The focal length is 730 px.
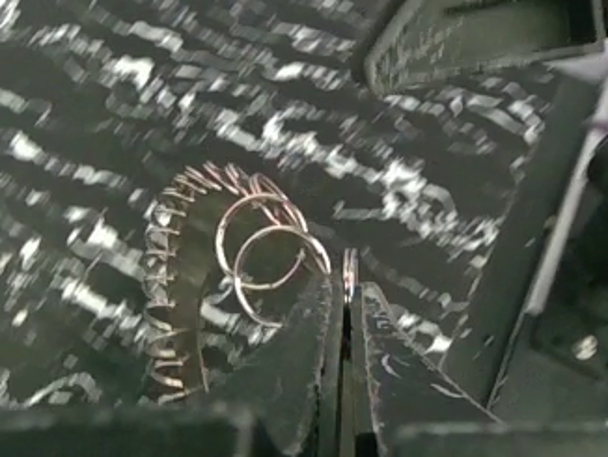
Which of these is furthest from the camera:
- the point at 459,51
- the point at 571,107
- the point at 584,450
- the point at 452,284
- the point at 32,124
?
the point at 571,107

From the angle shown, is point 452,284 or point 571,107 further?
point 571,107

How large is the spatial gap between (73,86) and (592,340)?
1.522 ft

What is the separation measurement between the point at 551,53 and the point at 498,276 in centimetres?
33.0

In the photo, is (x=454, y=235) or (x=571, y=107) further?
(x=571, y=107)

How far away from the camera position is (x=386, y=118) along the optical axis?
64.9cm

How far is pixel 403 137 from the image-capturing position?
637 millimetres

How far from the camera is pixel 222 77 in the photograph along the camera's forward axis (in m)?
0.657

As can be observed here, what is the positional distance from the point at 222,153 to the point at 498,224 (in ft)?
0.762

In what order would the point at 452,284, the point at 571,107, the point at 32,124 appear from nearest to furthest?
the point at 452,284
the point at 32,124
the point at 571,107

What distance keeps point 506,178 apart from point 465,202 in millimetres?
53

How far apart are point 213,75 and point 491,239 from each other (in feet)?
0.938

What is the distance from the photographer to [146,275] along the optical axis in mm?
517

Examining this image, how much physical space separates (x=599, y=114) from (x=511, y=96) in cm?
8.8

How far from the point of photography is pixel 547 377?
49.7 cm

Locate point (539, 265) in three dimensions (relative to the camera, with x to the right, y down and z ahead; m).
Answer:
(0.186, 0.029, 0.563)

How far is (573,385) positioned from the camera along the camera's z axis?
49.4cm

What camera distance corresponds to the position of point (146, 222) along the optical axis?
0.545 meters

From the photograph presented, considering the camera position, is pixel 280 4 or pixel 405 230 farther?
pixel 280 4

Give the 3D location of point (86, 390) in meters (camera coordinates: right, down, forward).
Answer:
(-0.132, 0.099, 0.458)

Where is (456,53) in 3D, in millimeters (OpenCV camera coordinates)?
(53, -61, 247)

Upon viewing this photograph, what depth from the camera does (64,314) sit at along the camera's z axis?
0.490m

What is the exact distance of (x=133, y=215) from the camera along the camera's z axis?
0.548 meters
